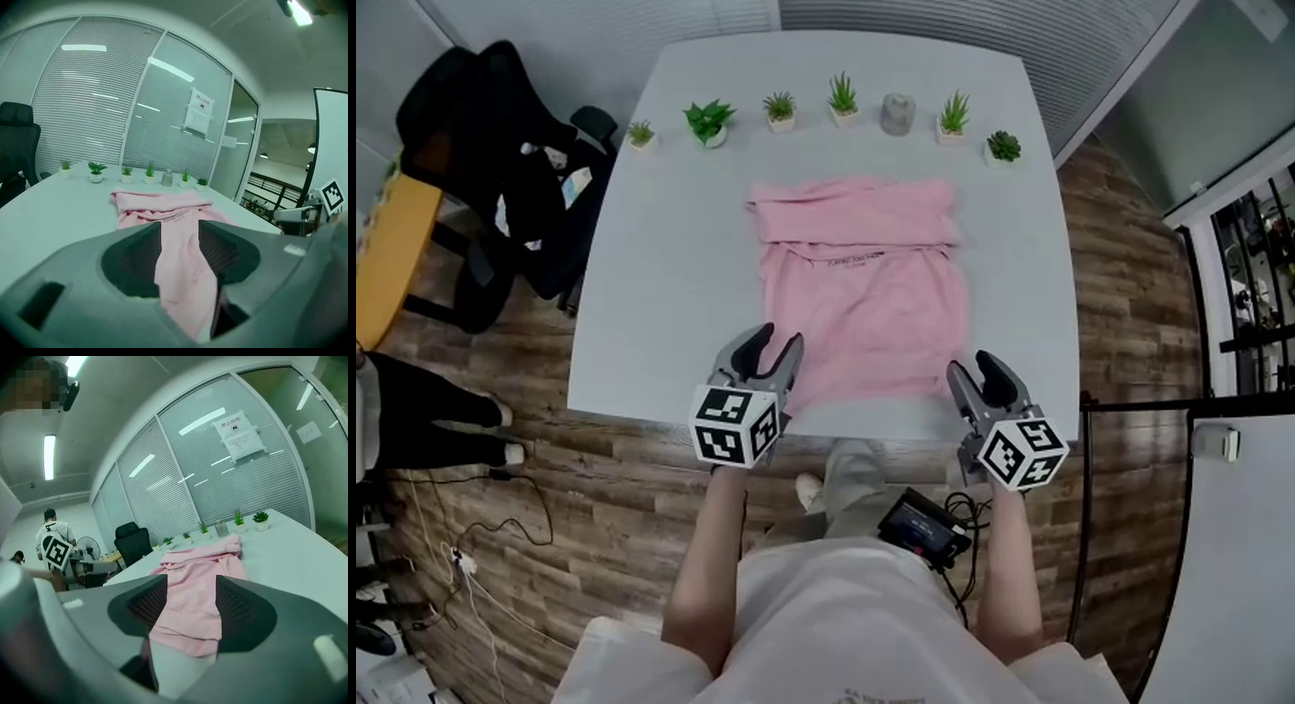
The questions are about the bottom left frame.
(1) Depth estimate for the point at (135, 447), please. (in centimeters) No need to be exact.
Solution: 130cm
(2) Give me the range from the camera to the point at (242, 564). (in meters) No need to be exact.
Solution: 0.25m
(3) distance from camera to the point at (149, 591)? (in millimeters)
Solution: 72mm
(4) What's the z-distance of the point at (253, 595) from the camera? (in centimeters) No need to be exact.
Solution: 5cm
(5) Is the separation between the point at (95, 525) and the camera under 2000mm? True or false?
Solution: false
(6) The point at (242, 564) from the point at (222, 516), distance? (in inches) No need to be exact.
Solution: 31in
